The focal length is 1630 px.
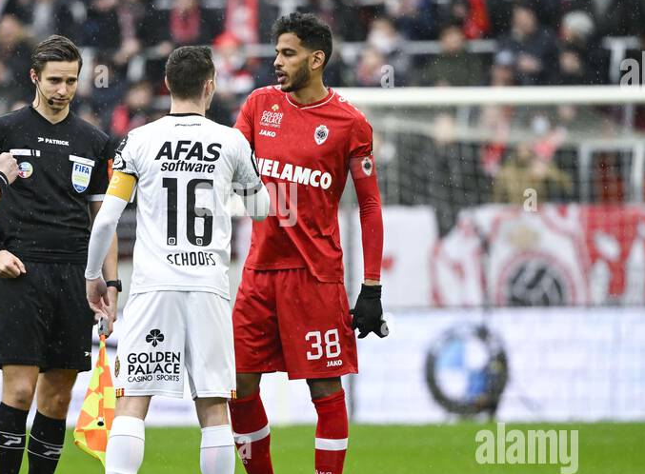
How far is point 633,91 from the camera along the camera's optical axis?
14779 mm

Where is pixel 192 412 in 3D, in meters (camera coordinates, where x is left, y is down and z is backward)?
(1.19, 1.61, -14.91)

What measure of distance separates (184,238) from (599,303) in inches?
341

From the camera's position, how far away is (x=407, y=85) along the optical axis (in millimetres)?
17571

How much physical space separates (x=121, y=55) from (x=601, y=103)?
5.42 metres

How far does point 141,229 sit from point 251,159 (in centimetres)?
56

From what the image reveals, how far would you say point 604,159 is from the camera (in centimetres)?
1535

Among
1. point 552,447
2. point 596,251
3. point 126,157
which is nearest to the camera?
point 126,157

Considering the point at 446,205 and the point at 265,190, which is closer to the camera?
the point at 265,190

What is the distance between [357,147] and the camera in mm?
7452

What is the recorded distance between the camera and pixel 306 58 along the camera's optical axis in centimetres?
738

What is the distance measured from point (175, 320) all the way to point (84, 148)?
1274 mm

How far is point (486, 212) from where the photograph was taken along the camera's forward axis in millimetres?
15113

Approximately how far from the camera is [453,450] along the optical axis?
489 inches

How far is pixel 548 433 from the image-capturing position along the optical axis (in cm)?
1345

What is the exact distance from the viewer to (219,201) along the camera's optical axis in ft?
22.4

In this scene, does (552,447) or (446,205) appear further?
(446,205)

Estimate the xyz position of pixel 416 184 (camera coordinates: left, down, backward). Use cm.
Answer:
(-89, -50, -1544)

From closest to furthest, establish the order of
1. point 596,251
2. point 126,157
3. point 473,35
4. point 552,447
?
point 126,157
point 552,447
point 596,251
point 473,35

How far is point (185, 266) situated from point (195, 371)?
0.44m

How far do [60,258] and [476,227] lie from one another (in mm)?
7971

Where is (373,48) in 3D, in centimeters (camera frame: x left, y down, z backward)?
(-55, -205, -1768)

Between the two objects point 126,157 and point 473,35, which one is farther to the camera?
point 473,35
